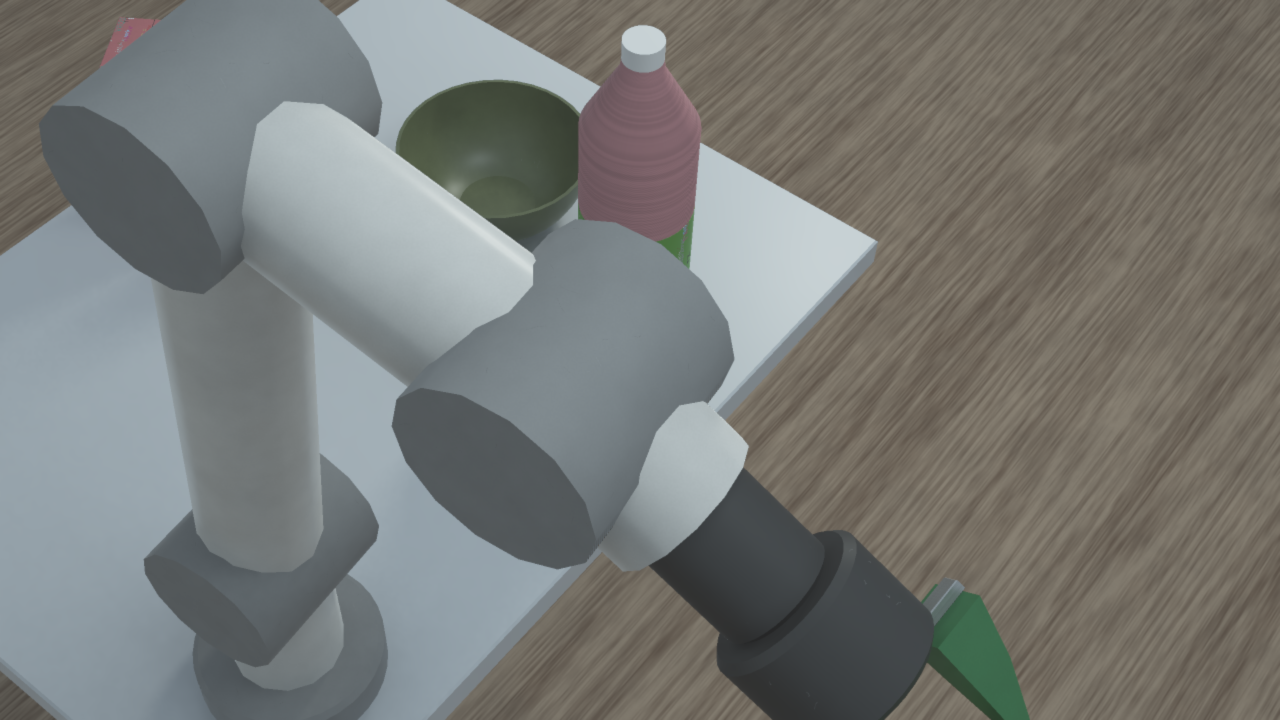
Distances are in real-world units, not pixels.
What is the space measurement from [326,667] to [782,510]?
1.699 ft

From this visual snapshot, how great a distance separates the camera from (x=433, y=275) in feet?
2.18

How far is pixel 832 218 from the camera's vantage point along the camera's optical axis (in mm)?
1449

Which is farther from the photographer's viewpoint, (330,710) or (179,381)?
(330,710)

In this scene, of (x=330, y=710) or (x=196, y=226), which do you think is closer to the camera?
(x=196, y=226)

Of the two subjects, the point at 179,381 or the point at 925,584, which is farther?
the point at 925,584

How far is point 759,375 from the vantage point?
1357mm

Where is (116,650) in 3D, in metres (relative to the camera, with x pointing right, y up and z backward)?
(-0.370, -0.205, -1.165)

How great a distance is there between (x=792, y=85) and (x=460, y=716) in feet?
3.71

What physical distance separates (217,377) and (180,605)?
27.2 centimetres

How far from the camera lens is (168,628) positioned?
117.8cm

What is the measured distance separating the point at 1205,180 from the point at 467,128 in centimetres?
135.3

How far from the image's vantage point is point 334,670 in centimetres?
112.3

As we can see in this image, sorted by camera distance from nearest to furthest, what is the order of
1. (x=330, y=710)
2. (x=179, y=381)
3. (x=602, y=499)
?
(x=602, y=499) → (x=179, y=381) → (x=330, y=710)

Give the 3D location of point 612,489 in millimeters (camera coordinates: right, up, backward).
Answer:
(-11, -51, -644)

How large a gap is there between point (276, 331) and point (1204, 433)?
159.2 cm

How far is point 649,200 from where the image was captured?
3.868 ft

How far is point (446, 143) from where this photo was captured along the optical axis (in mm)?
1450

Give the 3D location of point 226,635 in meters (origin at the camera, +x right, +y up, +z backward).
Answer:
(-0.256, -0.171, -1.024)

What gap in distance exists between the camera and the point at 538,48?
99.43 inches

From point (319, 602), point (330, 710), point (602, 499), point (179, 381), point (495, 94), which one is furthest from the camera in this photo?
point (495, 94)

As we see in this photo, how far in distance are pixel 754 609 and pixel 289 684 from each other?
0.52m

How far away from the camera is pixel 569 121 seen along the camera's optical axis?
4.696ft
